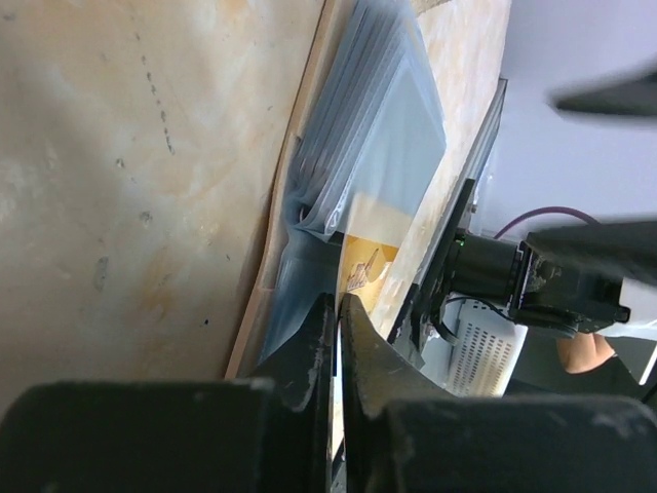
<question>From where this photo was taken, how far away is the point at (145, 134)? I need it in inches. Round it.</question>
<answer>approximately 3 inches</answer>
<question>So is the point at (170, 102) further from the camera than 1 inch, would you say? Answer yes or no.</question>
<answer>yes</answer>
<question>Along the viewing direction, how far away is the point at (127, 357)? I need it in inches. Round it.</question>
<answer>approximately 3 inches</answer>
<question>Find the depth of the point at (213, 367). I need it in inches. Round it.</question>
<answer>approximately 5 inches</answer>
